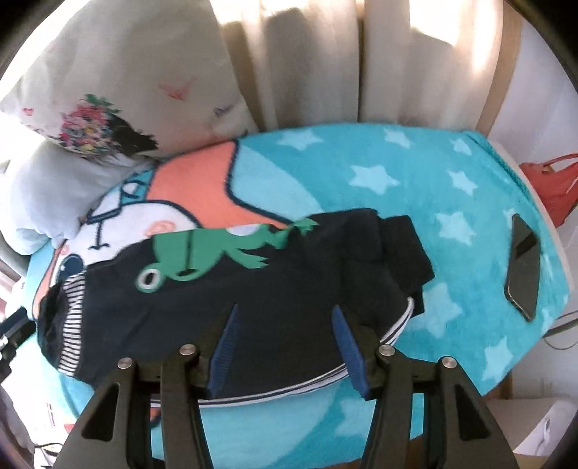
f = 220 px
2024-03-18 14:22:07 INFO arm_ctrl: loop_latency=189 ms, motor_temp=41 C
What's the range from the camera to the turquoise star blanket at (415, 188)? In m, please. 0.236m
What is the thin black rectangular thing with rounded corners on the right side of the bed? A smartphone
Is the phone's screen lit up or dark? Dark
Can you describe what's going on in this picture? Two black grippers with blue tips reach over a dark garment with a green print, lying on a bed with a colorful turquoise star-patterned cover, with pillows and a phone nearby.
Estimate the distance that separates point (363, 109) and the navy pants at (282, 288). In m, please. 0.319m
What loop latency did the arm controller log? The logged loop latency was 189 ms.
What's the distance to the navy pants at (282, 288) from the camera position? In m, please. 0.179m
